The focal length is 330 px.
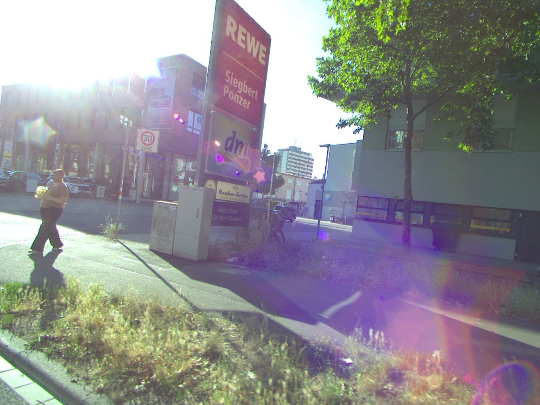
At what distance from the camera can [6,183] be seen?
23.6 m

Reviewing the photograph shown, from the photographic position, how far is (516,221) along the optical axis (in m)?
15.9

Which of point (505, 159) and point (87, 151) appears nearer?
point (505, 159)

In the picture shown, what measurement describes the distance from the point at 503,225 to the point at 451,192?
279cm

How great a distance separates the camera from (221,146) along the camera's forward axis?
27.6 ft

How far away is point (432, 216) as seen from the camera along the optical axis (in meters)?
17.9

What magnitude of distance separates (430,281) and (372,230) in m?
13.7

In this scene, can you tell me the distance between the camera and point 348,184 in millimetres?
50576

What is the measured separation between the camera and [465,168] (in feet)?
56.4

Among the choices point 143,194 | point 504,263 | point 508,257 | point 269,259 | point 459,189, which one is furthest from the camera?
point 143,194

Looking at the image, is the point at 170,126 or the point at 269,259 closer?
the point at 269,259

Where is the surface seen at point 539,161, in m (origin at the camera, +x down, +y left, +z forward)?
(-1.86, -12.72, 15.56)

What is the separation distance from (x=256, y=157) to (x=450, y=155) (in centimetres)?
1276

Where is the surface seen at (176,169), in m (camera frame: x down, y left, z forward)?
(-3.42, 10.10, 36.28)

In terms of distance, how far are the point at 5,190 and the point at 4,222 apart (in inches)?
671

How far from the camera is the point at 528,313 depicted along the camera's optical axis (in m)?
5.15

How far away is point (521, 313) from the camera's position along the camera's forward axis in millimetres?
5180

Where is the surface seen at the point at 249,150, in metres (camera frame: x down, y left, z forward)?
(-1.41, 0.59, 9.42)

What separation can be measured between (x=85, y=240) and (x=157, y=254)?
268 centimetres

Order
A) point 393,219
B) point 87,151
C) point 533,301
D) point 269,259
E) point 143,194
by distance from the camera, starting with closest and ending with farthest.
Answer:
point 533,301 < point 269,259 < point 393,219 < point 143,194 < point 87,151

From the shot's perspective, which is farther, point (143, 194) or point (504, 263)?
point (143, 194)

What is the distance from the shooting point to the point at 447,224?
54.5 feet

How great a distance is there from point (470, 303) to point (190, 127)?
93.5ft
